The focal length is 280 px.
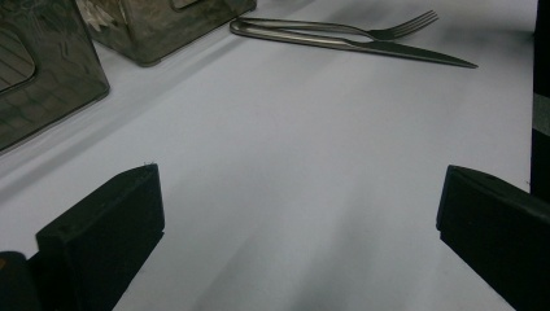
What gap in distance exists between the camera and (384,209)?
6.23 inches

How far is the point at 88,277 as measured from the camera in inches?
2.20

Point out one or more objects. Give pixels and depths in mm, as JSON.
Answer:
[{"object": "fork", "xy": [362, 30], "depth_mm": 283}, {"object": "knife", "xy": [389, 53], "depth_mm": 262}]

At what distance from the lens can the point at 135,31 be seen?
0.638 feet

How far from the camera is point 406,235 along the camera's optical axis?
0.149 metres

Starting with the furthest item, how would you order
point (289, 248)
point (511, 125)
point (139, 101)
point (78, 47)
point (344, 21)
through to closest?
1. point (344, 21)
2. point (511, 125)
3. point (139, 101)
4. point (78, 47)
5. point (289, 248)

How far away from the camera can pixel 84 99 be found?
7.12 inches

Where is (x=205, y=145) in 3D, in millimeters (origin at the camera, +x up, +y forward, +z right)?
(6, 174, -43)

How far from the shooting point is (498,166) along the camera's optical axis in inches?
7.36

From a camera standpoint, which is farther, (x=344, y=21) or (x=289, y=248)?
(x=344, y=21)

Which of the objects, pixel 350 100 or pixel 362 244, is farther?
pixel 350 100

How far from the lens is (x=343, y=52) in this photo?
259mm

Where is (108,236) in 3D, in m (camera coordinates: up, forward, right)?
(-0.018, 0.061, -0.036)

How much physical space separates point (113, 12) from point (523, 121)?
1.034 ft

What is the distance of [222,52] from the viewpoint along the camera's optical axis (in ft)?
0.786

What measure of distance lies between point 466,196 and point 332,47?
216 mm

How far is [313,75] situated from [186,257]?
0.554ft

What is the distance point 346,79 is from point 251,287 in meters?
0.177
